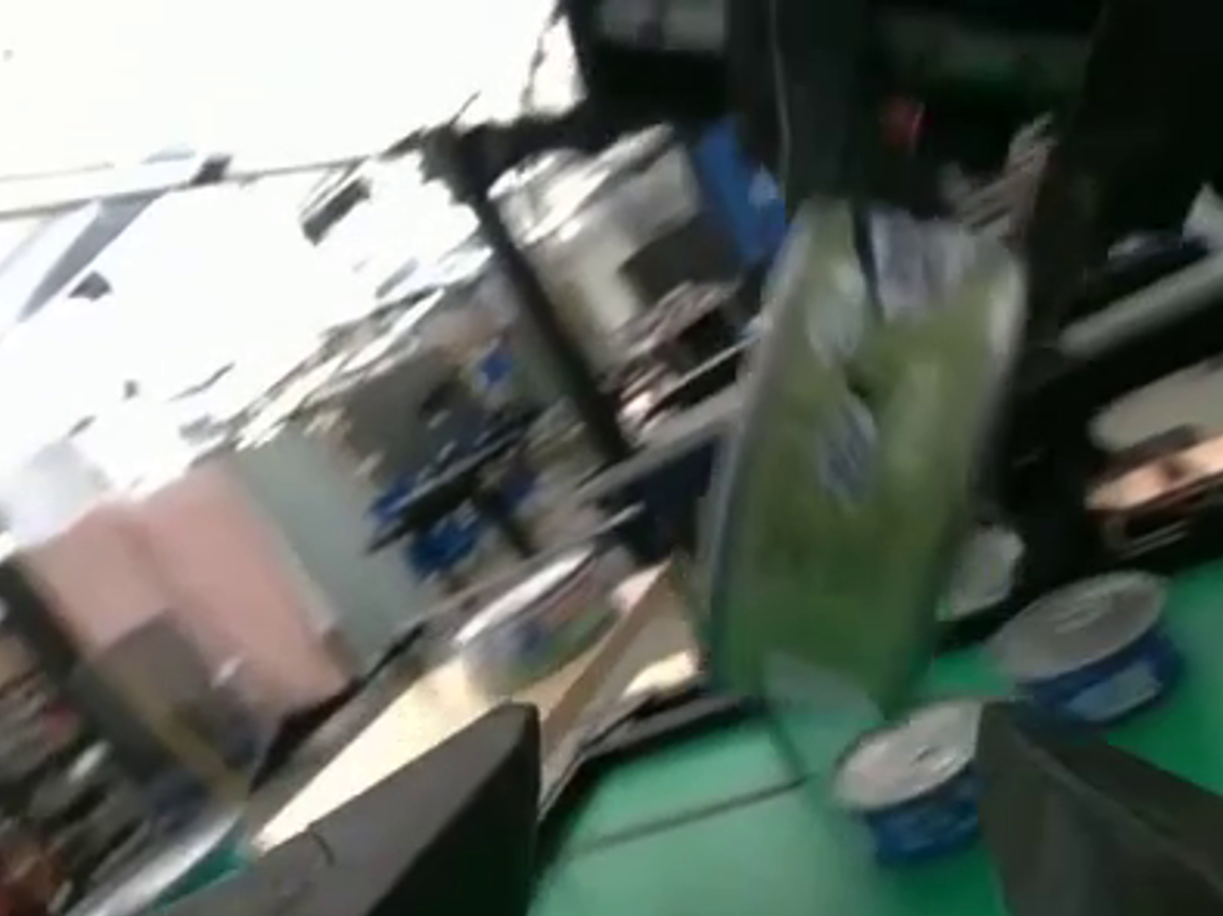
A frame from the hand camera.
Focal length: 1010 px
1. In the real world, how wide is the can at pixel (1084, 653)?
Around 0.069 m.
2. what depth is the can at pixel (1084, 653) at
Around 0.458 m.
